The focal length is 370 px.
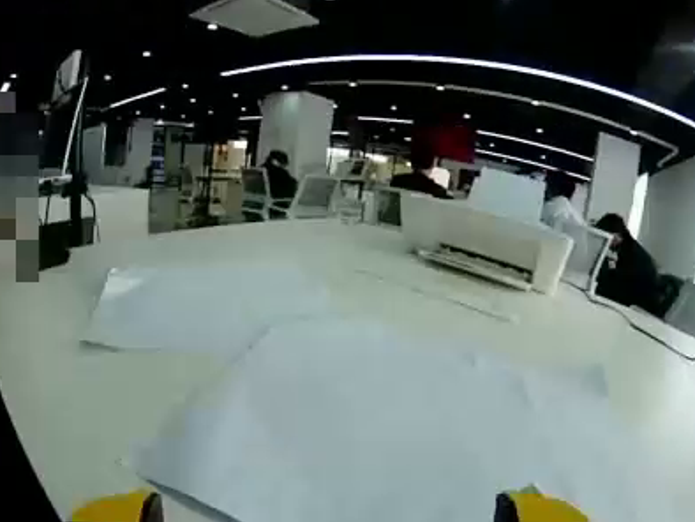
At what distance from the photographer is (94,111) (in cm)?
450.1

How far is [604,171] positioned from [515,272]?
4.983 meters

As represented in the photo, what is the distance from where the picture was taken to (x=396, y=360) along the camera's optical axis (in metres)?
0.344

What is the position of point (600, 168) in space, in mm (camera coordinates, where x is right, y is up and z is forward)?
(3590, 1503, 4323)

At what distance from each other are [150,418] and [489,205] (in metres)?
1.028

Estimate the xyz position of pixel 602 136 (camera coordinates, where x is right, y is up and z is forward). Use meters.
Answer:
(3.638, 1.982, 4.238)

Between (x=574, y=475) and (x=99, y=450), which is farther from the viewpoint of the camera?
(x=574, y=475)

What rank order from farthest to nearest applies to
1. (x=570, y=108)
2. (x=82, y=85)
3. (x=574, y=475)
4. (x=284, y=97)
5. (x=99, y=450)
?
(x=284, y=97) → (x=570, y=108) → (x=82, y=85) → (x=574, y=475) → (x=99, y=450)

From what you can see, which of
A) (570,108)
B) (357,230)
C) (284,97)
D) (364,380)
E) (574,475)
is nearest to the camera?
(574,475)

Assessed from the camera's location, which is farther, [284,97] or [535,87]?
[284,97]

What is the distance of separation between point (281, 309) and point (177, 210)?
16.632ft

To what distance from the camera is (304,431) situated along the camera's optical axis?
223 mm

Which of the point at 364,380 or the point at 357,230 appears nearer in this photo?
the point at 364,380

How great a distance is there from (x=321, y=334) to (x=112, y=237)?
77.14 inches

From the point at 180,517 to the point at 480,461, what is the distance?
0.191 m

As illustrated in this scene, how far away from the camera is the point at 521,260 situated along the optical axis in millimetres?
800

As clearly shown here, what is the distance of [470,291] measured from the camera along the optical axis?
64.4 centimetres

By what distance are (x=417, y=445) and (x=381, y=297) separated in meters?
0.318

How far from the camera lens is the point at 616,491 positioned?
179 mm

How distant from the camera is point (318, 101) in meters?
5.719

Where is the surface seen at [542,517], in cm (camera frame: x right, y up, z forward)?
(5.4, -6.5, 7.1)

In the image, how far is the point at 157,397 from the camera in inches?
9.03

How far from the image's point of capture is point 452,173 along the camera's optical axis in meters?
3.317
